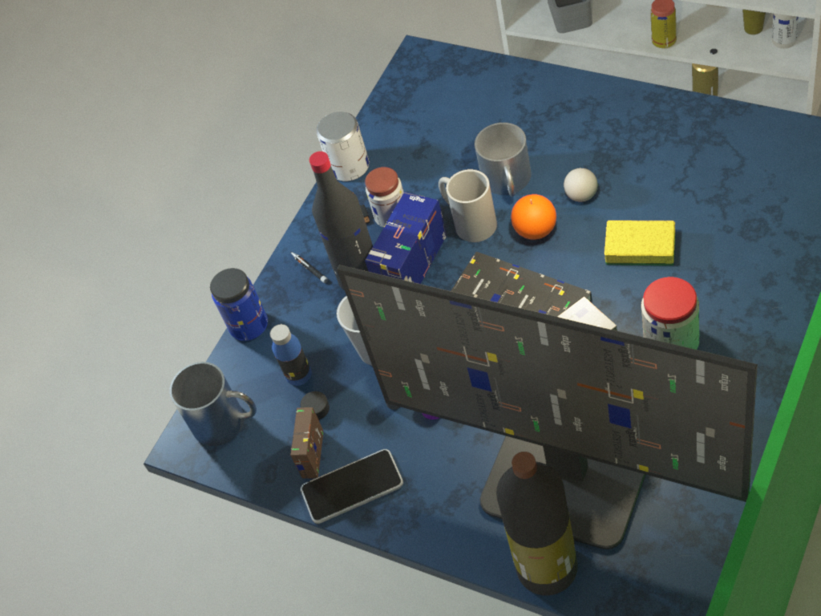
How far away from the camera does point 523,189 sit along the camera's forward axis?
2.320 metres

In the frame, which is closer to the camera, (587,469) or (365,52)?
(587,469)

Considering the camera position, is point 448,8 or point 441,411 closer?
point 441,411

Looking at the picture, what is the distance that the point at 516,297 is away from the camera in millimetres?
2161

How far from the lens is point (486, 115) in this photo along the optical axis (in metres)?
2.436

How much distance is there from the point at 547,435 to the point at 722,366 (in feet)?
1.239

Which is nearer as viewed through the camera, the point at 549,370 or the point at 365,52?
the point at 549,370

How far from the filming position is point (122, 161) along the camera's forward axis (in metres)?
3.749

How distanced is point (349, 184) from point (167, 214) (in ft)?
4.333

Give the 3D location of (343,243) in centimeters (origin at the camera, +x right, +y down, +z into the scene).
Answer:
(-10.7, -10.4, 214.2)

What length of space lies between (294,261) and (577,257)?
48.9 centimetres

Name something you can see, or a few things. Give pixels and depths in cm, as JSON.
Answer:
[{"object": "bottle", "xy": [338, 218], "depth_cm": 209.8}]

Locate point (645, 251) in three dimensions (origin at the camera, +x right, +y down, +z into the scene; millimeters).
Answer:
(381, -92, 2160)

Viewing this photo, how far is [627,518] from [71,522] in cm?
161.9

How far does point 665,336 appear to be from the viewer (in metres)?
2.004

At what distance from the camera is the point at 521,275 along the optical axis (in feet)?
7.171

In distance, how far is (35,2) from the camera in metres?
4.232

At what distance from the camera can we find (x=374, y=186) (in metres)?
2.250
